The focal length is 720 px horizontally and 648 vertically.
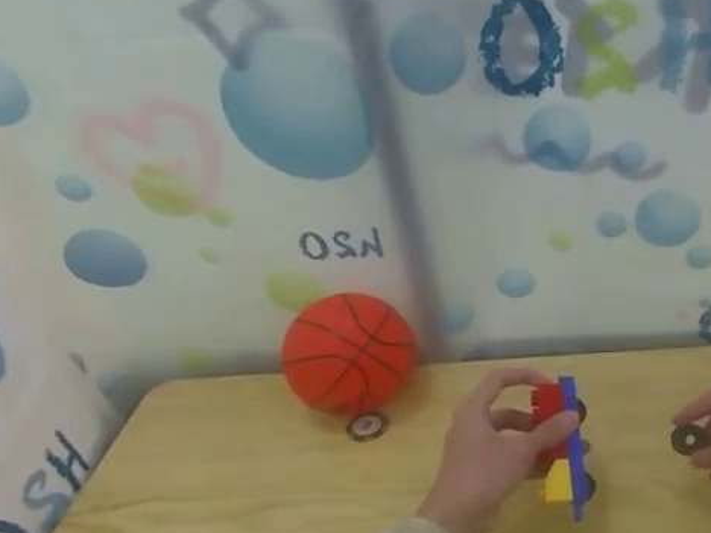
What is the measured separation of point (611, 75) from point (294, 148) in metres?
0.269

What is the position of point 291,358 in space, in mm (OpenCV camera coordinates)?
(-54, 91, 661)

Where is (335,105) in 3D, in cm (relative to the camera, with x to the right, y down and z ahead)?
(-1.3, -14.0, 61.0)

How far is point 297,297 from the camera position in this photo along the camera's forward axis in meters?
0.739

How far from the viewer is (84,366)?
78.0 cm

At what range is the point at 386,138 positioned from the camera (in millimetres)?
619

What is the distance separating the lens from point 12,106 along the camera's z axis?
667 millimetres

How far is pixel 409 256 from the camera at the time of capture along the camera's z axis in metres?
0.689

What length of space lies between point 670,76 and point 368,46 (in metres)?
0.235

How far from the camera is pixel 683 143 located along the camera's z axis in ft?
1.888

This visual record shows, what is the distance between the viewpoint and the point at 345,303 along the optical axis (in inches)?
26.29

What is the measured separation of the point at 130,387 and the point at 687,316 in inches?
22.48

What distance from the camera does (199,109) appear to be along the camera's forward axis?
644mm

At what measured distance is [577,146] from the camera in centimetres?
60.5

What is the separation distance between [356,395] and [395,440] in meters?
0.062

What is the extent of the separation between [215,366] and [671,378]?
0.462 m

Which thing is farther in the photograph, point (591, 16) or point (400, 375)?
point (400, 375)

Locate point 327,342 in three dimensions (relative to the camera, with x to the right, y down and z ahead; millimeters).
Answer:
(-23, 73, 646)

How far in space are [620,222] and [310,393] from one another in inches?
12.80
